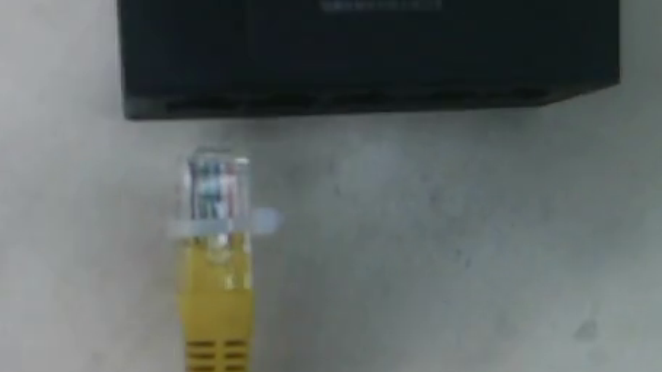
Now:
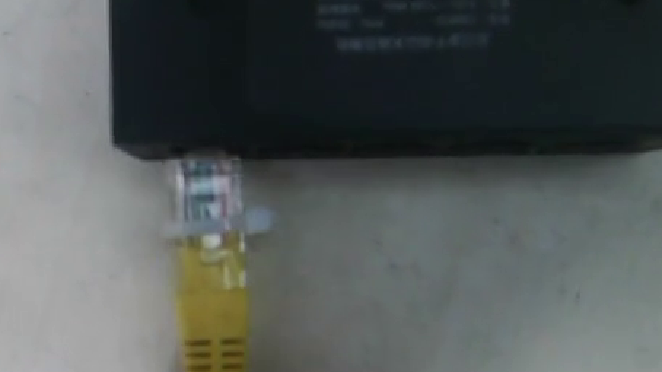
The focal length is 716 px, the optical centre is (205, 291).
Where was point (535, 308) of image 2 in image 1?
[443, 261]
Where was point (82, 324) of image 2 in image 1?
[57, 158]
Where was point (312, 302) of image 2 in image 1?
[270, 202]
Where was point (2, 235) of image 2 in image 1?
[4, 48]
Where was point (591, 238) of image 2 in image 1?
[498, 217]
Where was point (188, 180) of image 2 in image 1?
moved
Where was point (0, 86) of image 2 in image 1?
out of view
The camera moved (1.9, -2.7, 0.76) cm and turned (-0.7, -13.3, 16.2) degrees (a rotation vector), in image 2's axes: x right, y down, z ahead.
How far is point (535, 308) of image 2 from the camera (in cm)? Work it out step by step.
In image 1: (443, 261)
Lens distortion: small
Corrected for the turn = (443, 261) rotated by (0.7, 13.3, -16.2) degrees = (623, 151)
Disparity in y = 151 - 308 = -157 px
Pixels from centre = 151 - 291 = -140 px
Depth = (focal length * move down - pixels from centre * move ahead) / disparity = (716 * (-2.7) - (-140) * 0.76) / (-157) = (-1933.2 - (-106.4)) / (-157) = -1826.8 / (-157) = 11.6 cm
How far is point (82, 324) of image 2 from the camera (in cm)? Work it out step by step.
In image 1: (57, 158)
Lens distortion: small
Corrected for the turn = (57, 158) rotated by (0.7, 13.3, -16.2) degrees = (191, 175)
Disparity in y = 175 - 324 = -149 px
Pixels from centre = 175 - 291 = -116 px
Depth = (focal length * move down - pixels from centre * move ahead) / disparity = (716 * (-2.7) - (-116) * 0.76) / (-149) = (-1933.2 - (-88.16)) / (-149) = -1845.04 / (-149) = 12.4 cm
